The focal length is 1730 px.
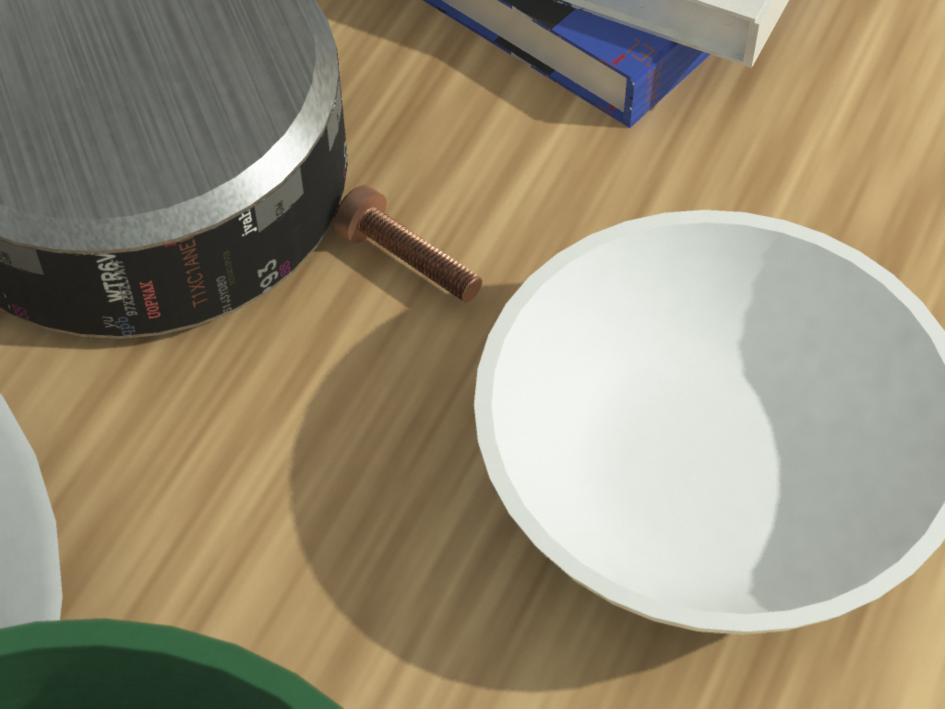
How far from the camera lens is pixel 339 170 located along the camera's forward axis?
34.3cm

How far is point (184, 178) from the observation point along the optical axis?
31.3 centimetres

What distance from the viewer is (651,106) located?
369 mm

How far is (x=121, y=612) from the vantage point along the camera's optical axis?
30.2 cm

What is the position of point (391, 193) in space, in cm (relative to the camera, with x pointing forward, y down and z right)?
(35.6, -3.3, -1.7)

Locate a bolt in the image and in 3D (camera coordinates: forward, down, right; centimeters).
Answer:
[400, 241], at (33.9, -2.2, -1.4)

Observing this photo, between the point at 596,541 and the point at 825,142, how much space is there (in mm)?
111

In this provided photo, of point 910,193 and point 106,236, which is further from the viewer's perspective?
point 910,193

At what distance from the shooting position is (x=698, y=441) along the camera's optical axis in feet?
1.040

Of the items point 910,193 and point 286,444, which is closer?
point 286,444

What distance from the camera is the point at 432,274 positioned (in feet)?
1.105

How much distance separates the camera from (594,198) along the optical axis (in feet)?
1.166

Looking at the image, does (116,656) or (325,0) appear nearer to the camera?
(116,656)

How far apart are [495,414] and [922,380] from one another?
0.076 meters

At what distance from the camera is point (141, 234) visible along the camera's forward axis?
1.014 ft

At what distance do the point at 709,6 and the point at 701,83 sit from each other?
0.028m

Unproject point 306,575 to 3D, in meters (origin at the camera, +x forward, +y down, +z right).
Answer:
(0.306, 0.039, -0.029)

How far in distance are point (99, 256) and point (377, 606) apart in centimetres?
8.0
